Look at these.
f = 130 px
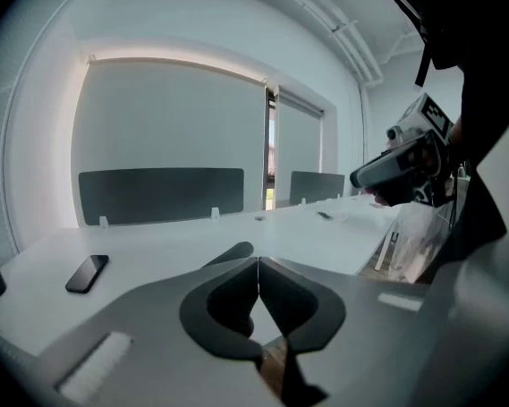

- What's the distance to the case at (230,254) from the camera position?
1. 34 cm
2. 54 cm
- 1
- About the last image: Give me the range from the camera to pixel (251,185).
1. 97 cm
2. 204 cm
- 1
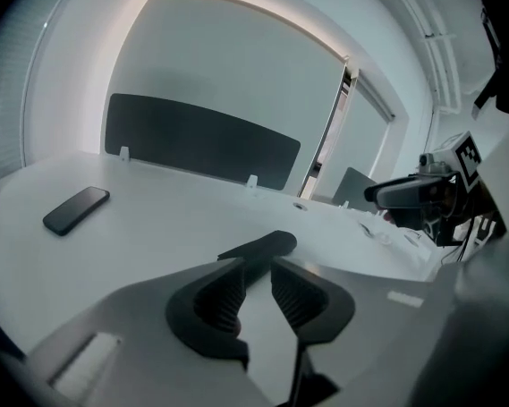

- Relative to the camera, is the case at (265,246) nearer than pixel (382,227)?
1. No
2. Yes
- 2
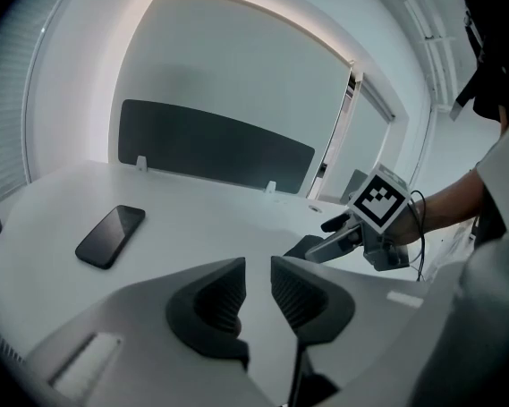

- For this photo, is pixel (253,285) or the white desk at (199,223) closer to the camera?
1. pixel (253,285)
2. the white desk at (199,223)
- 1
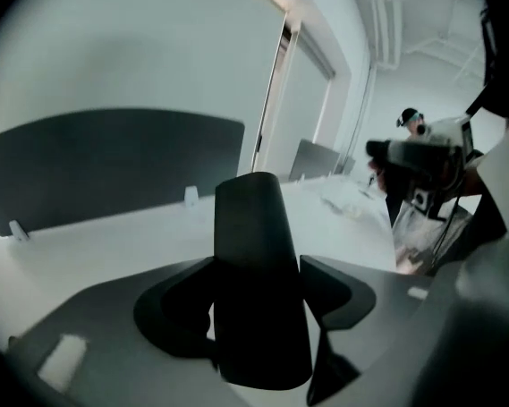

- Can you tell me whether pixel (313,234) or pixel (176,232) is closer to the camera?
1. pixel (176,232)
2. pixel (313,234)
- 1
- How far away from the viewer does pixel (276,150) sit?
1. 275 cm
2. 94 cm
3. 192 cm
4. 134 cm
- 2
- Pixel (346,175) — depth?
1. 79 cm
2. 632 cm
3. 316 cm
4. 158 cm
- 4
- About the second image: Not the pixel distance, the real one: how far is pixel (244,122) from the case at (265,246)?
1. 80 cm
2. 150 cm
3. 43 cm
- 3
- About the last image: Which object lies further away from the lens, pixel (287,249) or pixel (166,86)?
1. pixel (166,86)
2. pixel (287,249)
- 1
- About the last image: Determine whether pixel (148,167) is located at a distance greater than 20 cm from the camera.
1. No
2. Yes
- 2
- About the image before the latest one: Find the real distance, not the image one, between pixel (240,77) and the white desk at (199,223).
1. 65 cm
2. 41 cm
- 1
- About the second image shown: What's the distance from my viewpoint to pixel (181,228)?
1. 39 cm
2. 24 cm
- 2
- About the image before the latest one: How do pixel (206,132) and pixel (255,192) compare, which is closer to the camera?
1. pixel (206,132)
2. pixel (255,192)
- 1
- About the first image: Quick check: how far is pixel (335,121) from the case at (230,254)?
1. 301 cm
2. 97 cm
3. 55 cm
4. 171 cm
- 4
